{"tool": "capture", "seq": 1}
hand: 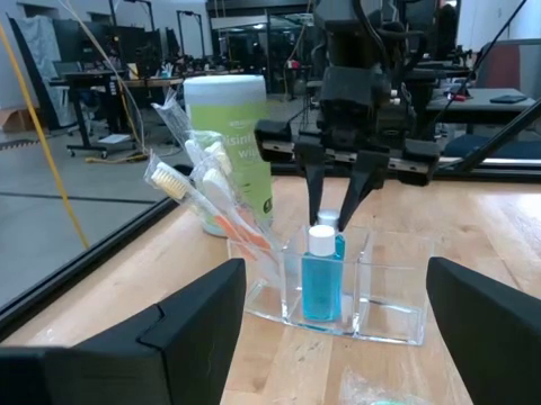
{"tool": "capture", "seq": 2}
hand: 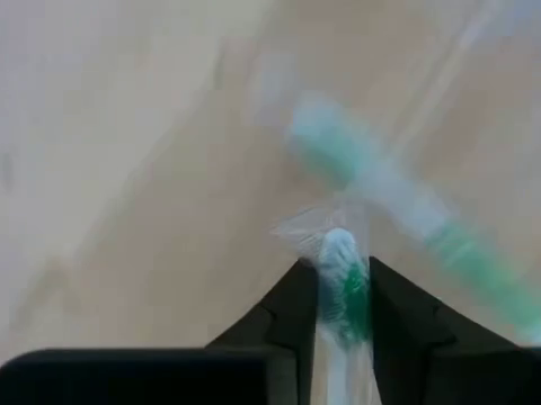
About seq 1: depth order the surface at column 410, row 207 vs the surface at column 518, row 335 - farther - the surface at column 410, row 207
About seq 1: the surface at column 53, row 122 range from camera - 537.2 centimetres
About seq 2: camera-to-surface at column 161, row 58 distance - 13.5 centimetres
